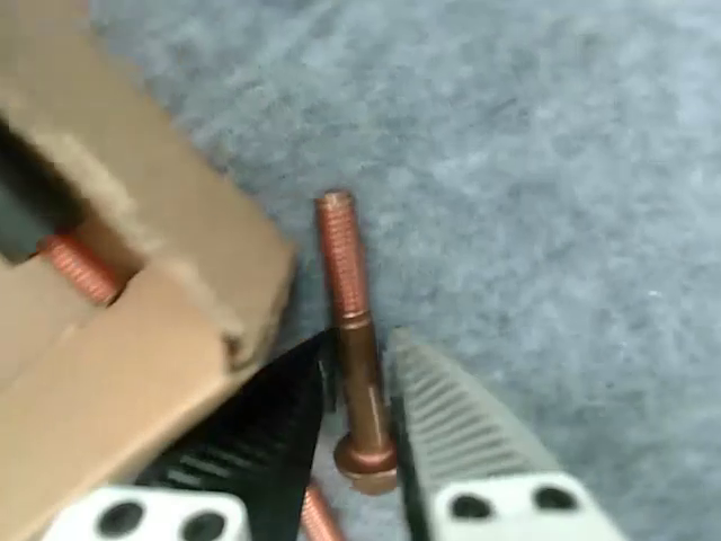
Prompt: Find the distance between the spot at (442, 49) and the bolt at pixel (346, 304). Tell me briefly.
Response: Roughly 5.6 cm.

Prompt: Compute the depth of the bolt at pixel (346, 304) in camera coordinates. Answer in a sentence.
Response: I'd estimate 11.1 cm.

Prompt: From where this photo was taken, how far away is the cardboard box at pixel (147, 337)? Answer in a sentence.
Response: I'd say 9.1 cm.

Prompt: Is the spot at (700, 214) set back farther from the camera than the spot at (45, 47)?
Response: yes

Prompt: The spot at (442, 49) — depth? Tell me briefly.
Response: 10.1 cm, roughly.

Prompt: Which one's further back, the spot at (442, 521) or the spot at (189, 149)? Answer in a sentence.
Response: It's the spot at (189, 149).

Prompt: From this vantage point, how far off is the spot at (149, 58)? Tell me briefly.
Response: Close to 10.5 cm.

